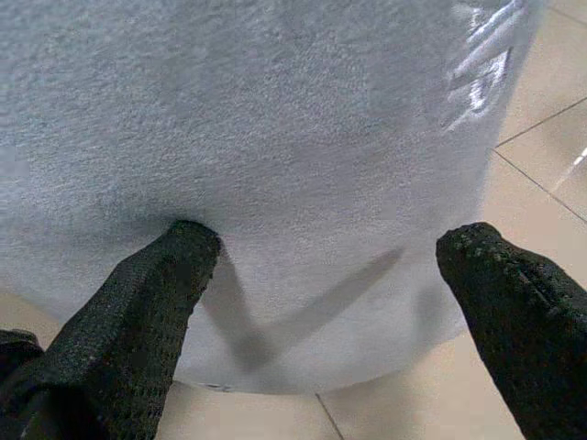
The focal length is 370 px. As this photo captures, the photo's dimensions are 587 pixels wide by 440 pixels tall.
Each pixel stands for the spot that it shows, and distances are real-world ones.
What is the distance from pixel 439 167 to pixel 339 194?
30 mm

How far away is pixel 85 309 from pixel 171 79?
0.143 ft

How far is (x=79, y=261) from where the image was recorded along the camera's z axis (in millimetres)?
107

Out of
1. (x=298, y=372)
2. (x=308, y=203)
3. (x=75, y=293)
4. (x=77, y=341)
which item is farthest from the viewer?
(x=298, y=372)

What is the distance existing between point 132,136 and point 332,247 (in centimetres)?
6.9

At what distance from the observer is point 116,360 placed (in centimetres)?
6.0

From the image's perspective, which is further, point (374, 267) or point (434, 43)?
point (374, 267)

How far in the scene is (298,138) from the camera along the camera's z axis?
8.1cm

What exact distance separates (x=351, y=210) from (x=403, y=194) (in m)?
0.016

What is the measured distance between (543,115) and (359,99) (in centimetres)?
101.5

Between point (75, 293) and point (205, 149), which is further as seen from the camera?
point (75, 293)

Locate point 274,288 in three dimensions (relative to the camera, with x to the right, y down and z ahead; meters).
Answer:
(-0.007, 0.025, 0.133)

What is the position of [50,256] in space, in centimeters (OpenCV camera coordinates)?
(-6.8, 1.0, 10.5)

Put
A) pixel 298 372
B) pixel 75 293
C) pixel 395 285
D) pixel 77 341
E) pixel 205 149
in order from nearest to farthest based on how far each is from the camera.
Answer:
pixel 77 341 → pixel 205 149 → pixel 75 293 → pixel 395 285 → pixel 298 372

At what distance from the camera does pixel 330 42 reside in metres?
0.068

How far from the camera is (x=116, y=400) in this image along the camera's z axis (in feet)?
0.197

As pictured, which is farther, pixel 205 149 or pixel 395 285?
pixel 395 285

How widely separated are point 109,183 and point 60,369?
4.2cm

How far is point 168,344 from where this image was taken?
0.076 meters

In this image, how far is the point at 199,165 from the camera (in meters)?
0.083

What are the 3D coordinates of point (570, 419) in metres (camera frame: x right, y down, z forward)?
(0.046, 0.033, 0.063)

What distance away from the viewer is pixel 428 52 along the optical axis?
2.96 inches

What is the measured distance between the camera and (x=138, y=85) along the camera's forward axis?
68 millimetres
